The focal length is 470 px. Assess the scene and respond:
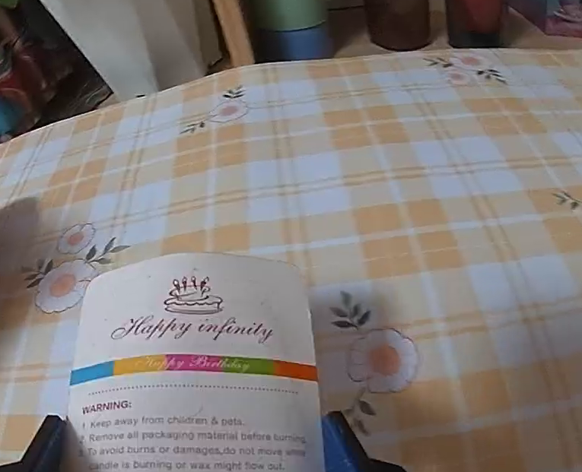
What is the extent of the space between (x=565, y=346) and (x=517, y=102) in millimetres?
206

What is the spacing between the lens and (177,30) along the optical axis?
0.401m

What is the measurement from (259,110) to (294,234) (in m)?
0.134

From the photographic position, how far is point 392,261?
0.737 feet

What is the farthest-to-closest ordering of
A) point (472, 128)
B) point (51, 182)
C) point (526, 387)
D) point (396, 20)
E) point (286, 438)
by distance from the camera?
point (396, 20) > point (51, 182) > point (472, 128) > point (526, 387) > point (286, 438)

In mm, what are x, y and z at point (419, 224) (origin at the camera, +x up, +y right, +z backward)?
(7, 67, -239)

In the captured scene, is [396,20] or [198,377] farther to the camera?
[396,20]

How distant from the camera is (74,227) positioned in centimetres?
28.0

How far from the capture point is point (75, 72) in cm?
53.2

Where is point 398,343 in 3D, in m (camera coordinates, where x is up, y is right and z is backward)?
(-0.044, 0.047, -0.193)

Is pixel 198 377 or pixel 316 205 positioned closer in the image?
pixel 198 377

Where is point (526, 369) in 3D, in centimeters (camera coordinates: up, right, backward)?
(-5.1, 10.2, -17.5)

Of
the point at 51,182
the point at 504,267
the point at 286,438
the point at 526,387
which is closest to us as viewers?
the point at 286,438

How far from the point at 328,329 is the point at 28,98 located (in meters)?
0.422

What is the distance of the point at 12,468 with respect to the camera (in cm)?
7.4

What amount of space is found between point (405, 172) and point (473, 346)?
0.386 feet

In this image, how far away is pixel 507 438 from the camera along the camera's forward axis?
156 mm

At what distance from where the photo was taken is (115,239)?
0.867ft

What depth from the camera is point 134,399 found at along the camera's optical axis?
0.333ft

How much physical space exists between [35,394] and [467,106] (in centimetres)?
32.9

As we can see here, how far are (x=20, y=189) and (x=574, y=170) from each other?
400 mm

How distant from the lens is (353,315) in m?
0.205

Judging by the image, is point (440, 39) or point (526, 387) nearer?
point (526, 387)
